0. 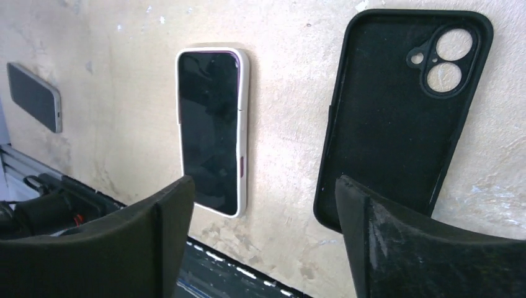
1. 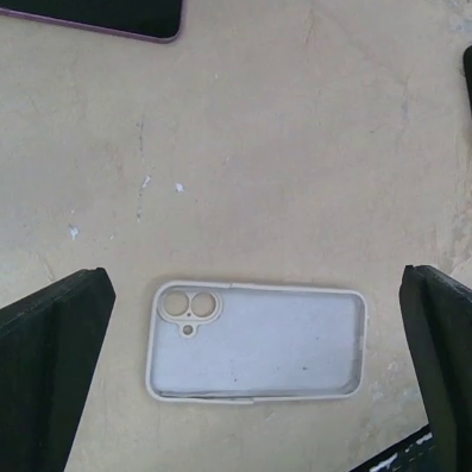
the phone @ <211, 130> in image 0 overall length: 6.0 inches
